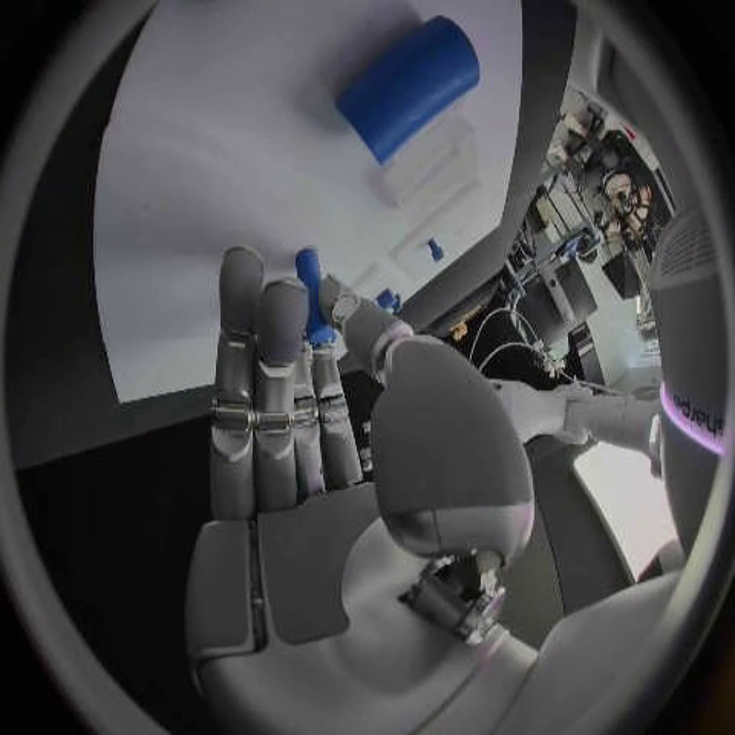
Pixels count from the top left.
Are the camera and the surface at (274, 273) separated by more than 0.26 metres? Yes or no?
no
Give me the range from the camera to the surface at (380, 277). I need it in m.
I'd say 0.246 metres.
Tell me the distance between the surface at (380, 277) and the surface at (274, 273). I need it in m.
Estimated: 0.140 metres.
